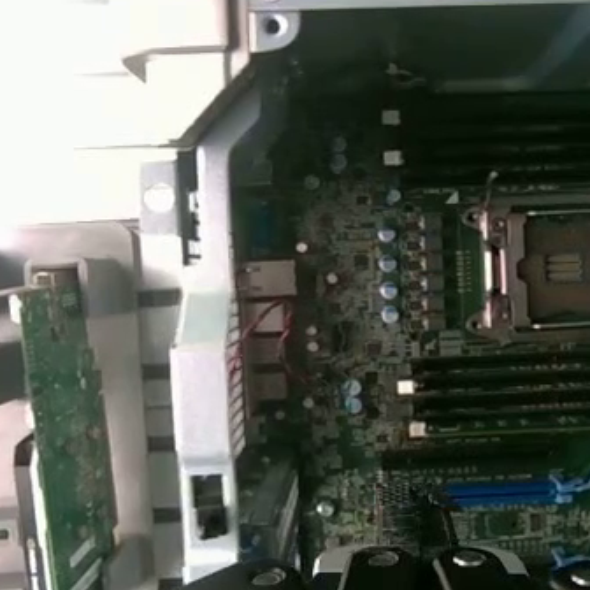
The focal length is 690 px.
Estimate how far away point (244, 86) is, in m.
0.218
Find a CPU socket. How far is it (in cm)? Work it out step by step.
Pixel: (564, 255)
Edges: (558, 195), (563, 339)
Span in pixels = √((563 − 558)² + (339 − 195)²) = 144 px
True span ≈ 7.5 cm
Depth = focal length × true span / span in pixels = 690 × 7.5 / 144 = 35.9 cm
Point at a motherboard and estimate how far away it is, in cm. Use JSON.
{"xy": [545, 330], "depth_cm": 36.0}
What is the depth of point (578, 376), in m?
0.361
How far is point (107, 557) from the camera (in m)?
0.347
